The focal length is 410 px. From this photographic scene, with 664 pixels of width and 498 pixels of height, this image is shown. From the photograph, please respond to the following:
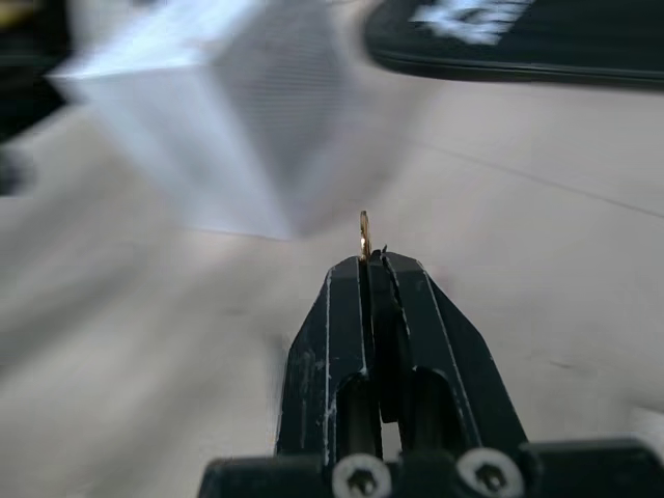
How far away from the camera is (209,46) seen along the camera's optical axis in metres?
0.21

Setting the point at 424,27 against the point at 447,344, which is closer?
the point at 447,344

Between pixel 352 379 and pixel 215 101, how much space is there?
206 mm

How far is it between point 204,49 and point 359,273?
180mm

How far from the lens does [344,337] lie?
6.5cm

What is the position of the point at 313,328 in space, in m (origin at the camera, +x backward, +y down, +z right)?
(-0.068, 0.013, -0.002)

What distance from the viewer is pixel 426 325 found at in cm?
6.6

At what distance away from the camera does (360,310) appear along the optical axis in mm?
70

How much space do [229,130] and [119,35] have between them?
100 millimetres

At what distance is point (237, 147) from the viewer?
0.820ft

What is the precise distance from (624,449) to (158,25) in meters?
0.28

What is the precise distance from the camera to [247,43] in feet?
0.76

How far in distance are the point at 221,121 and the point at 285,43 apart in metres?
0.07

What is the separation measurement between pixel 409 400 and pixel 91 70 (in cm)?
28.5

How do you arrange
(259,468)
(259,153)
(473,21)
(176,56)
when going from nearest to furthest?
(259,468), (176,56), (259,153), (473,21)

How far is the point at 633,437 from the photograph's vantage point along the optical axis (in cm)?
17.2

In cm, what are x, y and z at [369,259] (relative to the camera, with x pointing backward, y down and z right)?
(-8.6, 0.2, 0.9)

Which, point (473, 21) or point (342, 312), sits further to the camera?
point (473, 21)

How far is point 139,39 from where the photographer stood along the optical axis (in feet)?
0.77

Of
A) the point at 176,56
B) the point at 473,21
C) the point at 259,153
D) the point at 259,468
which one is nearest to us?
the point at 259,468

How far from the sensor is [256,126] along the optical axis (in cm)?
25.1

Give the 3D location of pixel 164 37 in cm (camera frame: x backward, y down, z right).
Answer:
(-22.4, -11.7, -9.0)

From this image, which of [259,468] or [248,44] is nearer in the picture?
[259,468]
